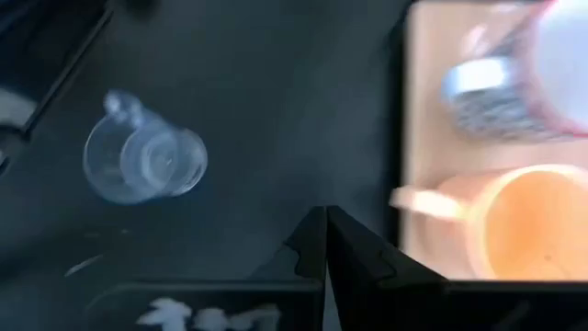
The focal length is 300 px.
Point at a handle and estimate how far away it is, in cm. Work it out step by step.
Position in the image: (424, 201)
Endpoints: (425, 214), (432, 190)
Size in the image = √((432 - 425)² + (214 - 190)²) = 25 px
Physical size ≈ 1.6 cm
Distance = focal length · physical size / size in the image = 300 · 1.6 / 25 = 19.2 cm
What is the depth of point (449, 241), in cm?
21.3
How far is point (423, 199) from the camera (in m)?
0.187
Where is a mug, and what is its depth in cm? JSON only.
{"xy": [536, 194], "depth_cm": 18.8}
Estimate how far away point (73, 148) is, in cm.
32.2
